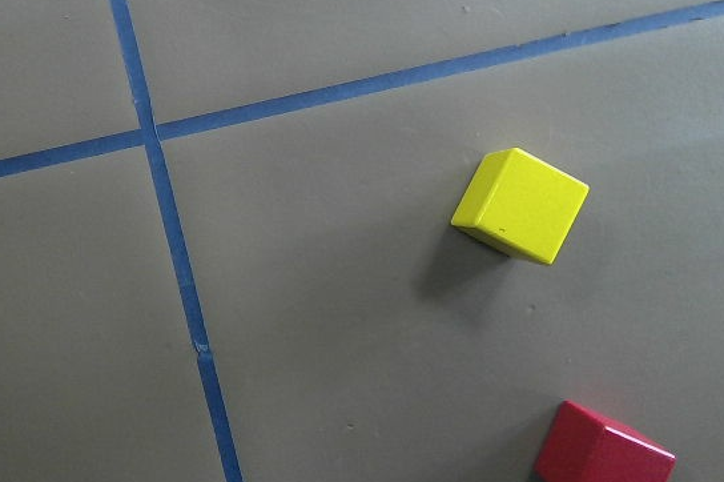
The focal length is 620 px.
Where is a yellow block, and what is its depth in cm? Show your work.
Position in the image: (519, 207)
Endpoints: (471, 180), (569, 229)
Apparent size = √((569 - 471)² + (229 - 180)²) = 110 px
Actual size ≈ 6.2 cm
Depth = focal length × actual size / apparent size = 620 × 6.2 / 110 = 34.9 cm
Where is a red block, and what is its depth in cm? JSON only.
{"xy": [602, 466], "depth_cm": 34.8}
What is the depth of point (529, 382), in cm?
39.2
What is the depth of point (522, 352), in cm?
39.1
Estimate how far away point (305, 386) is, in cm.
38.1
